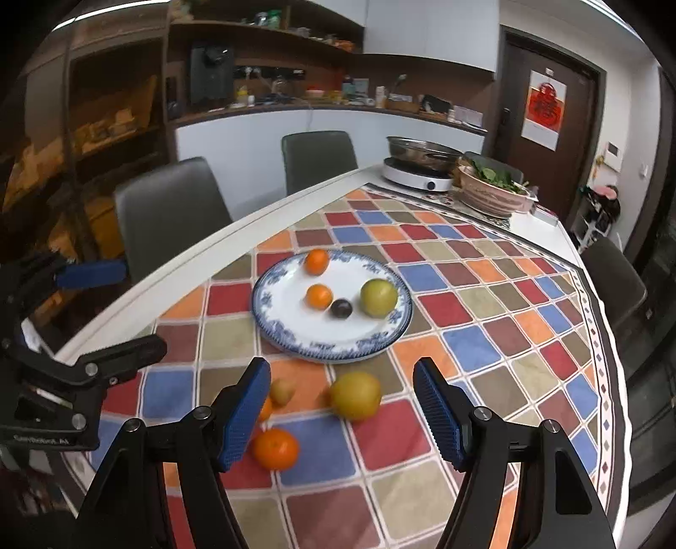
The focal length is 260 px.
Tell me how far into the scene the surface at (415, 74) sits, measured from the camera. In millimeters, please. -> ~1520 mm.
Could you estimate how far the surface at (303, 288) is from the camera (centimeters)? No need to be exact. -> ~38 cm.
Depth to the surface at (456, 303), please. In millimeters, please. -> ~377 mm.
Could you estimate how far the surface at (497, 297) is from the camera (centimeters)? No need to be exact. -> ~40 cm.
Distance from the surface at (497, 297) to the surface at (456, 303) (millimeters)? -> ~93 mm.
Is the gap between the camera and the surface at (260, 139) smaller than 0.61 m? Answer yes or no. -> No.
